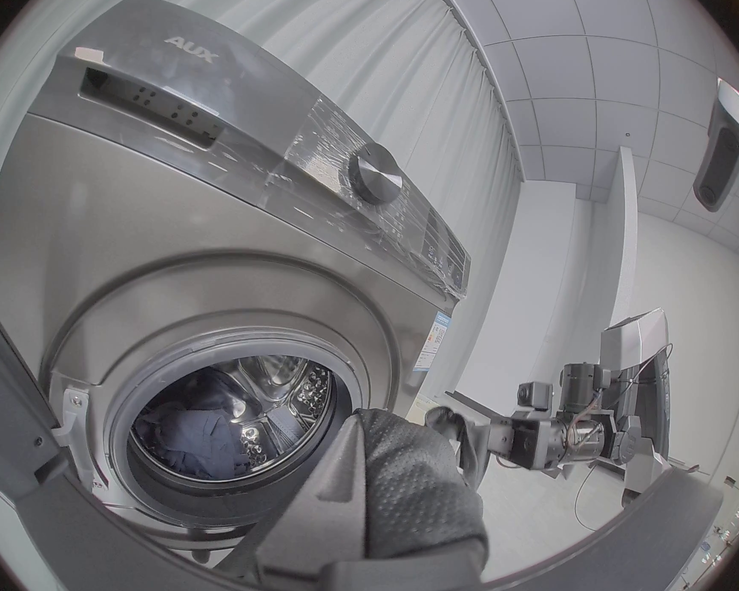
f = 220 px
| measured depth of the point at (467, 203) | 5 feet |
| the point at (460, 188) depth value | 4 feet |
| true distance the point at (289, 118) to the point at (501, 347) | 9 feet |
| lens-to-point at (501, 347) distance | 7 feet |
